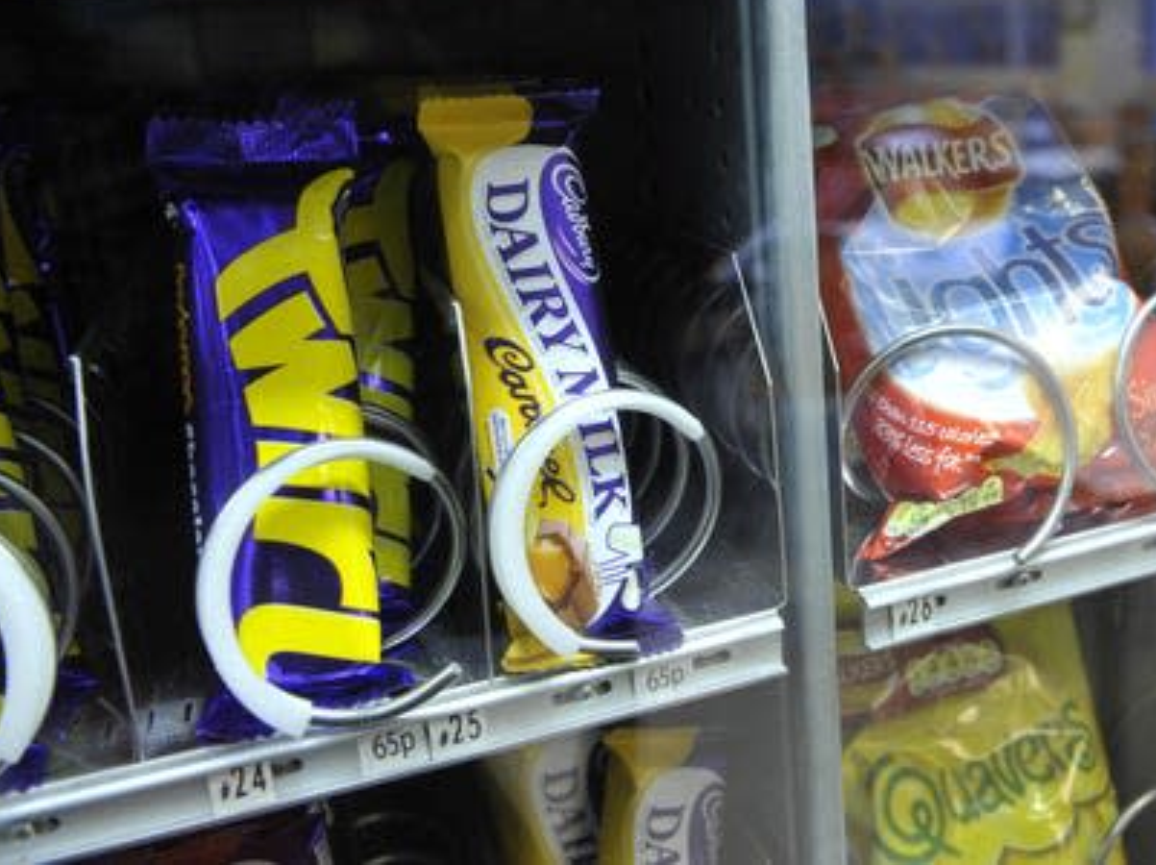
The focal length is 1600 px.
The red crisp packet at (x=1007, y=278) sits 24.8 inches from the camera.
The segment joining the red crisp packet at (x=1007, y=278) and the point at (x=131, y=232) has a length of 13.0 inches.
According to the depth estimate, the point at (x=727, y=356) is 22.0 inches from the camera.
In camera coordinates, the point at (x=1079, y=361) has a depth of 24.0 inches.
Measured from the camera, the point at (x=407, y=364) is 21.8 inches away.
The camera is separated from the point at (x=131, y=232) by 23.0 inches.
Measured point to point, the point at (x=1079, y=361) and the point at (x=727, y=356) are 5.6 inches apart.
